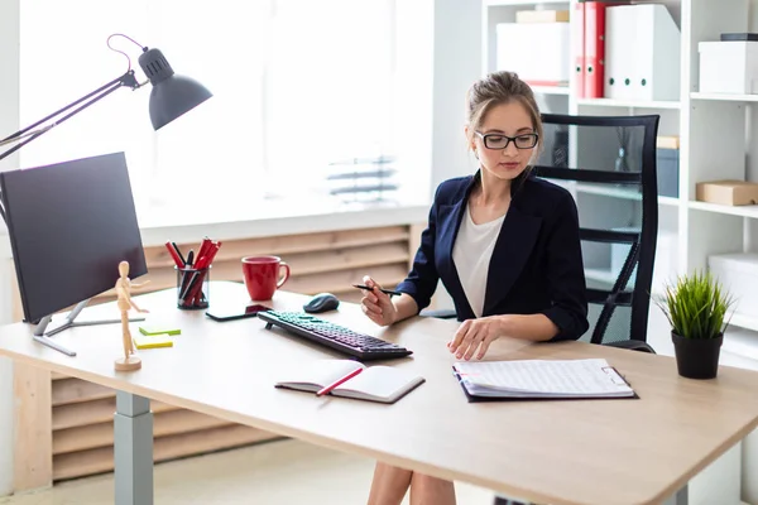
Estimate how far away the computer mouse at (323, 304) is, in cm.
252.5
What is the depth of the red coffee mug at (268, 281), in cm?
262.1
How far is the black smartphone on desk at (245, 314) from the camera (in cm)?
249.6
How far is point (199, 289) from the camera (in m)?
2.566
